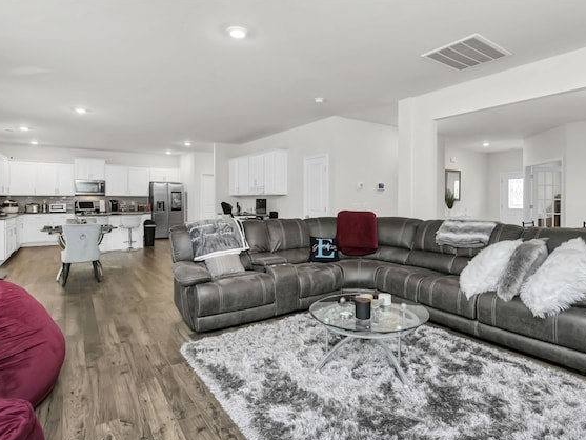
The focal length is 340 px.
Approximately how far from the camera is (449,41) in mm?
3274

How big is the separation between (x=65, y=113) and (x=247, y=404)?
6.12 m

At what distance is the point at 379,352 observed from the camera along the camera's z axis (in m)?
2.71

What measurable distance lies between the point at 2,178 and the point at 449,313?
401 inches

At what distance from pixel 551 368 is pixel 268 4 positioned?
3467mm

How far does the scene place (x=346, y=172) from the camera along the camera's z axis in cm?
615

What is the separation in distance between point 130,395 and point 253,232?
92.1 inches

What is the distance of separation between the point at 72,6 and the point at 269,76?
6.78 ft

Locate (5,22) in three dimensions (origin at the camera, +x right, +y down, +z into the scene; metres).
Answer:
(-2.44, -1.68, 3.04)

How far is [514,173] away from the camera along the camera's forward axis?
30.5 ft

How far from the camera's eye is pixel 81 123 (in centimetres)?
686

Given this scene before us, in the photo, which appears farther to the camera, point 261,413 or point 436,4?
point 436,4

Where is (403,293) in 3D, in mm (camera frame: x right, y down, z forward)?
(1176, 777, 3616)

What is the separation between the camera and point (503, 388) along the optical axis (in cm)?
215

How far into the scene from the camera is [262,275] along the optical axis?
3.61 meters

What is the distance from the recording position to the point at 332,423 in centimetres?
187

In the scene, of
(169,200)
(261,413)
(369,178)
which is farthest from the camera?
(169,200)

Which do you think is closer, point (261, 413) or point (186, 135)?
point (261, 413)

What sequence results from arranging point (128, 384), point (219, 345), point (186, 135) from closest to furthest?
point (128, 384) → point (219, 345) → point (186, 135)

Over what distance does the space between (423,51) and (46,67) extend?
418cm

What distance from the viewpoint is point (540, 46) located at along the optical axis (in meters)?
3.38

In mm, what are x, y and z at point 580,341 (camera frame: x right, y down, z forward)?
(2013, 852, 2335)

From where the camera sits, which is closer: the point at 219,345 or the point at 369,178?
the point at 219,345
